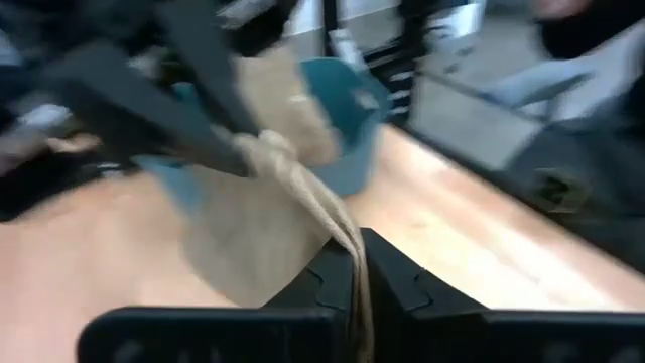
From the camera, how far is the spot at pixel (275, 76)? (Unit: cm)
Answer: 32.9
From the camera, how far is the spot at pixel (482, 112)? (Unit: cm)
Answer: 210.6
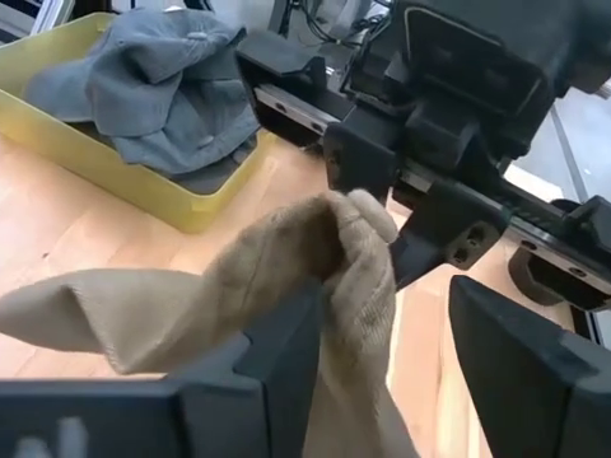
From the camera, how far is the spot at pixel (191, 75)? (Unit: cm)
Answer: 40.9
From the camera, how far is the spot at pixel (92, 90)? (Unit: cm)
Answer: 32.6
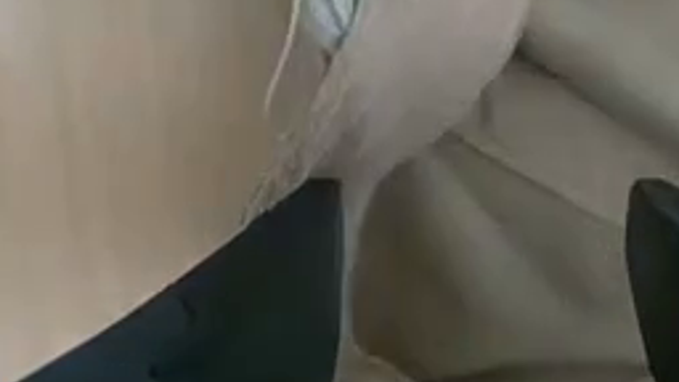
From the camera, how far is the spot at pixel (388, 311)? (Unit: cm)
Answer: 13.8
From the camera, how far is the spot at pixel (465, 75)? (Unit: cm)
Answer: 12.0
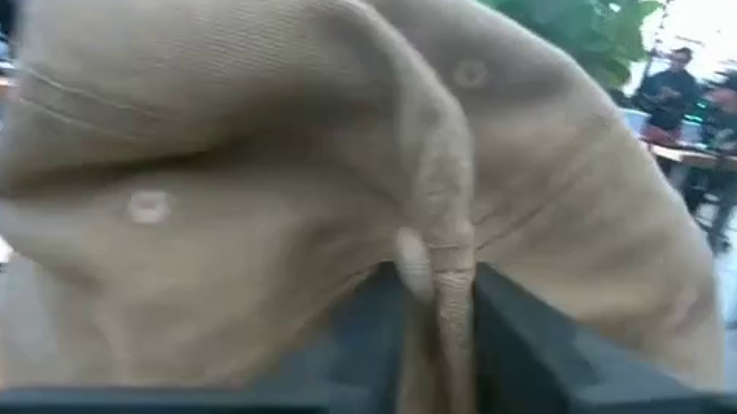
From the camera, how far is the spot at pixel (515, 318)? (Unit: cm)
Answer: 7.9
From the camera, how far is the spot at pixel (618, 325)? (Unit: cm)
Answer: 11.4
